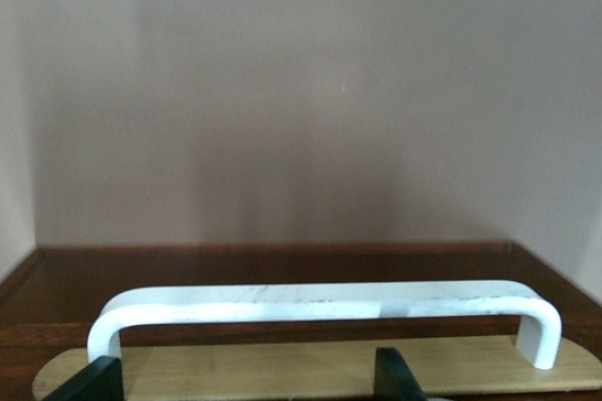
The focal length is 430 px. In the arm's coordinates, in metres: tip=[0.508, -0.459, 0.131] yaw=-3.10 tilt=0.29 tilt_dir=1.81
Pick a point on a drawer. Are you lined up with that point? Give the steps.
Drawer: at (319, 369)
Where the gripper would land: (247, 371)
Gap right in the image ≈ 0.027 m
Gap up in the image ≈ 0.007 m
Image right, in the arm's axes = (cos(yaw), sin(yaw)) = (cos(-3.10), sin(-3.10)) = (-0.999, -0.042)
Image up, in the arm's axes = (-sin(yaw), cos(yaw)) = (0.042, -0.999)
Move = gap right × image right + gap up × image up = 0.027 × (-0.999, -0.042) + 0.007 × (0.042, -0.999) = (-0.027, -0.008) m
New position = tip + move = (0.508, -0.459) + (-0.027, -0.008) = (0.481, -0.467) m
Length of the move = √((-0.027)² + (-0.008)²) = 0.028 m
Lined up (within 0.02 m)? 0.028 ≥ 0.02, so no
